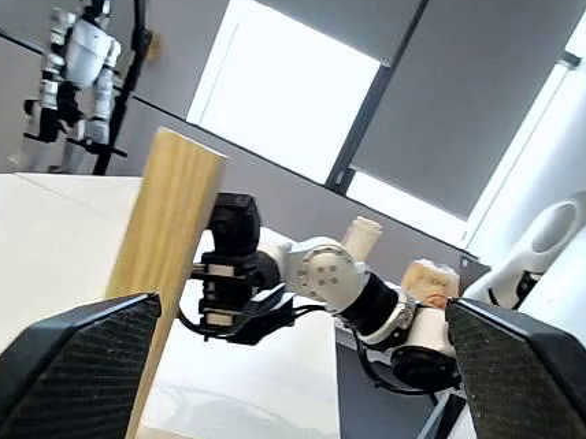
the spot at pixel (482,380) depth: 78 mm
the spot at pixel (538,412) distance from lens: 59 mm
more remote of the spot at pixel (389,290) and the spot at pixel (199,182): the spot at pixel (389,290)
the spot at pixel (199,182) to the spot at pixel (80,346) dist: 148 mm
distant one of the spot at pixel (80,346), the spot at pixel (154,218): the spot at pixel (154,218)
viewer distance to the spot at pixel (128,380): 83 mm
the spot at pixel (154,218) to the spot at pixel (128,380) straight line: 134 mm
